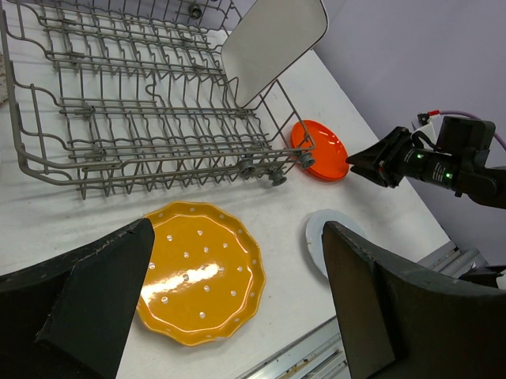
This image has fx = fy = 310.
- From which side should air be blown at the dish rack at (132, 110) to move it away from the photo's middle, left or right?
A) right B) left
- A
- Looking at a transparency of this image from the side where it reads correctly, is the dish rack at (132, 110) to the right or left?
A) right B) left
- B
